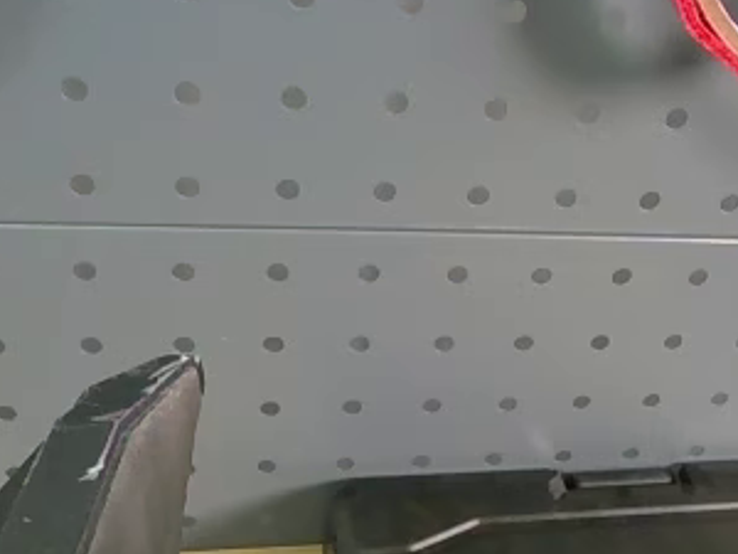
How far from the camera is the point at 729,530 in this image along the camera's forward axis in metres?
0.295

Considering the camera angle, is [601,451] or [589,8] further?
[601,451]

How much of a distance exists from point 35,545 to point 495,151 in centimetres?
17.9

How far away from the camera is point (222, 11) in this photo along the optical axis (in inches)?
8.53

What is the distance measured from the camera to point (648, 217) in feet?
0.867

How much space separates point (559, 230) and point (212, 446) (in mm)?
118

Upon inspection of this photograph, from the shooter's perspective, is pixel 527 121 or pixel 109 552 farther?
pixel 527 121

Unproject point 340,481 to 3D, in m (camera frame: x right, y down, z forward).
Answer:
(-0.009, 0.064, 0.301)

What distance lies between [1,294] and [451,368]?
124mm

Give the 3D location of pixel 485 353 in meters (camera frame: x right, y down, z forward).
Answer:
(0.034, 0.022, 0.282)

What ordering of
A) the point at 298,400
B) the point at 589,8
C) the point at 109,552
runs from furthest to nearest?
the point at 298,400 → the point at 589,8 → the point at 109,552

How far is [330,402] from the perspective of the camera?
0.283 metres

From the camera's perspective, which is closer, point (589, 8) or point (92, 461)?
point (92, 461)

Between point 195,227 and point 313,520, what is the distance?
4.46 inches

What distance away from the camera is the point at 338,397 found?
28.2 centimetres

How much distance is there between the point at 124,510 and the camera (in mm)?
97

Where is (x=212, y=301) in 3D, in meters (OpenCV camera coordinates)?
(-0.041, 0.006, 0.258)

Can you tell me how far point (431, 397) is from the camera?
288 millimetres

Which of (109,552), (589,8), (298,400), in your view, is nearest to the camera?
(109,552)

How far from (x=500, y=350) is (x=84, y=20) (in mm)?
143

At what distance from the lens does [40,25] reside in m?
0.212

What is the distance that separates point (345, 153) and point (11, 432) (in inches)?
4.85

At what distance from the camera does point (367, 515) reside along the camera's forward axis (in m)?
0.287
